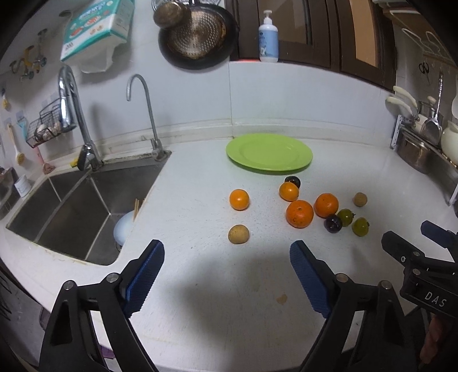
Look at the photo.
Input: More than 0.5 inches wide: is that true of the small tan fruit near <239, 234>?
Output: Yes.
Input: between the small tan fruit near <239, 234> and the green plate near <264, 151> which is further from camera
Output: The green plate, by depth.
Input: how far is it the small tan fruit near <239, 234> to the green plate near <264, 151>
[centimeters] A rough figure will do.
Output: Somewhere around 29 centimeters.
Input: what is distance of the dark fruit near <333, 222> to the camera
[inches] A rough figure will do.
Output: Roughly 9 inches.
